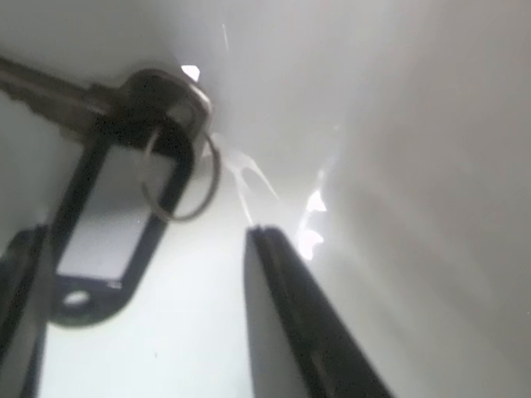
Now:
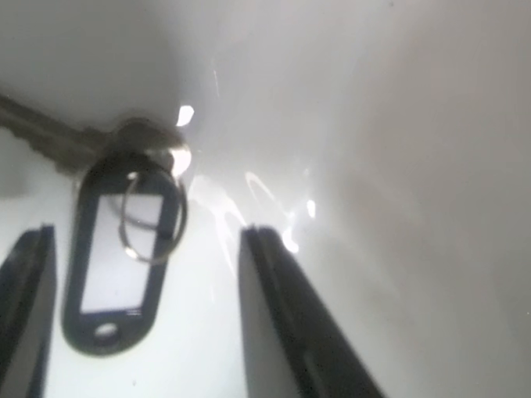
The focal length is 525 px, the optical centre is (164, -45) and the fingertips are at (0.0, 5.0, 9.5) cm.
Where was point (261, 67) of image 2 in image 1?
[277, 18]
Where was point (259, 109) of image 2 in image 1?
[274, 73]
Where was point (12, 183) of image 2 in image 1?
[6, 159]
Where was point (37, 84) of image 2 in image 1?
[31, 42]
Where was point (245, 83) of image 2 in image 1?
[257, 42]
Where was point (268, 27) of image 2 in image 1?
out of view
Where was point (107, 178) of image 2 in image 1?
[118, 138]
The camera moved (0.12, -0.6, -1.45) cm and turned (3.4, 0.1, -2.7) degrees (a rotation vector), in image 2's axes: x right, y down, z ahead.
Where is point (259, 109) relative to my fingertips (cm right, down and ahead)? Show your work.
In image 1: (274, 73)
Lens distortion: small
With the camera's turn undone = (274, 73) rotated by (-3.4, -0.1, 2.7) degrees = (268, 111)
Parallax in x = 268 − 259 = 9 px, too small to triangulate
Depth by eye ≈ 11.9 cm
Right of the camera ≈ 2.2 cm
Down from the camera ≈ 3.3 cm
Offset = (right, down, depth) − fingertips = (2.2, 3.3, 11.9) − (0.0, 5.0, 9.5) = (2.2, -1.7, 2.4) cm
Between the fingers? no
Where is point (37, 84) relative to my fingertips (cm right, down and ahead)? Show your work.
In image 1: (31, 42)
Lens distortion: small, but non-square pixels can throw off triangulation
Depth by eye ≈ 10.5 cm
Right of the camera ≈ -2.5 cm
Down from the camera ≈ 2.4 cm
Offset = (right, down, depth) − fingertips = (-2.5, 2.4, 10.5) − (0.0, 5.0, 9.5) = (-2.5, -2.6, 1.0) cm
Between the fingers? no
